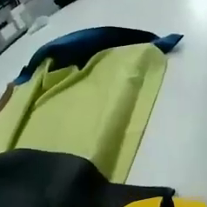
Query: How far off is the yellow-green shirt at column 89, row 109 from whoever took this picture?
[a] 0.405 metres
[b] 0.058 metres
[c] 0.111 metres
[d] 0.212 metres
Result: d
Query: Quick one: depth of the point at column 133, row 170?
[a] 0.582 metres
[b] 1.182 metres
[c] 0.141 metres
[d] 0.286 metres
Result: c
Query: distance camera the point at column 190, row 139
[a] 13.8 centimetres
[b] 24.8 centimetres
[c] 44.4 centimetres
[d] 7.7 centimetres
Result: a
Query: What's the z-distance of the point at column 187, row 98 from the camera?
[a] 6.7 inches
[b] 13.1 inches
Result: a
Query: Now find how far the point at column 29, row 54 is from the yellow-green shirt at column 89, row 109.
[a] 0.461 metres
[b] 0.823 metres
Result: a
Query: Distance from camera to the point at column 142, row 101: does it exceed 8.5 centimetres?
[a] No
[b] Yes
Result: b
